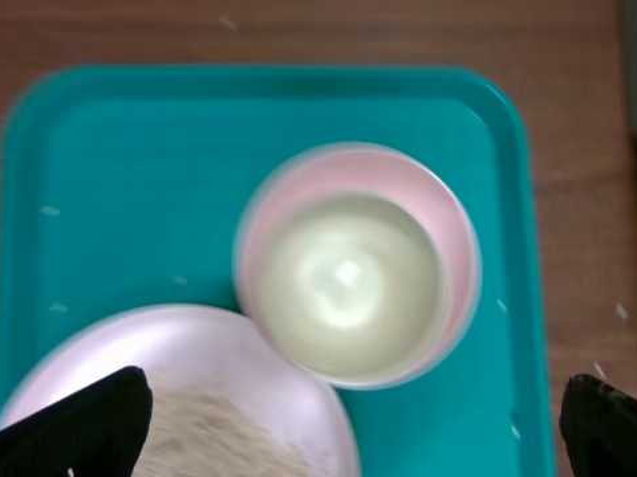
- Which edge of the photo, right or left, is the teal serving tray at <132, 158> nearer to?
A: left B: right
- A
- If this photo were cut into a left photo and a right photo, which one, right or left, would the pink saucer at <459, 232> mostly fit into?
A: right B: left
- A
